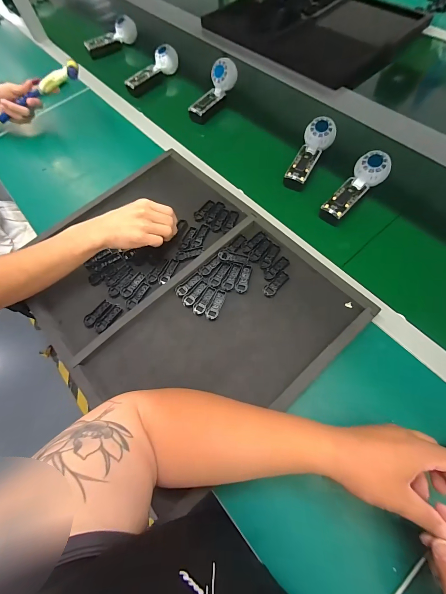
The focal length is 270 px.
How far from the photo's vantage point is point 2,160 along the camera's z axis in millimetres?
691

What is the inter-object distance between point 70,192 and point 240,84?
0.575 metres

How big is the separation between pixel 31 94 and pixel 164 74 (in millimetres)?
362

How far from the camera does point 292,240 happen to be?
50.0 cm

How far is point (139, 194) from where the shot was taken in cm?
57.1

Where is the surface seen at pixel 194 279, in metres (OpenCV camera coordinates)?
(-0.052, -0.032, 0.485)

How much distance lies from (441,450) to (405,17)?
3.755ft

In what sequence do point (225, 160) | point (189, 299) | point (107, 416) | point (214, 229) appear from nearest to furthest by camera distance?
point (107, 416) → point (189, 299) → point (214, 229) → point (225, 160)

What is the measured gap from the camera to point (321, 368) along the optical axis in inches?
15.86

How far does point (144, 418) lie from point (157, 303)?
8.04 inches

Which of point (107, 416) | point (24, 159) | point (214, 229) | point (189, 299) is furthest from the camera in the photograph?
point (24, 159)

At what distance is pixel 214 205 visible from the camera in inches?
21.65

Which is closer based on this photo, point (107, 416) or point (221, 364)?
point (107, 416)

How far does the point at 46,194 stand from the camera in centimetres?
62.9

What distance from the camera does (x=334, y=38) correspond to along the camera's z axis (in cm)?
75.4

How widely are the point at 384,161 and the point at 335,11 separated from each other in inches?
28.24

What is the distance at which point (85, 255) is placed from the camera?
1.490ft

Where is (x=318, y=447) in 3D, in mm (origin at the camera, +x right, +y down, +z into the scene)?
(104, 164, 293)

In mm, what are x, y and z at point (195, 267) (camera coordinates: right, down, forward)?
(-51, -55, 495)

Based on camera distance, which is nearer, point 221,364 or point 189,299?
point 221,364

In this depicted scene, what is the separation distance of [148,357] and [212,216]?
0.295 m

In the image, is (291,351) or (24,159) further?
(24,159)

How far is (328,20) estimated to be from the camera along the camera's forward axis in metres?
0.830
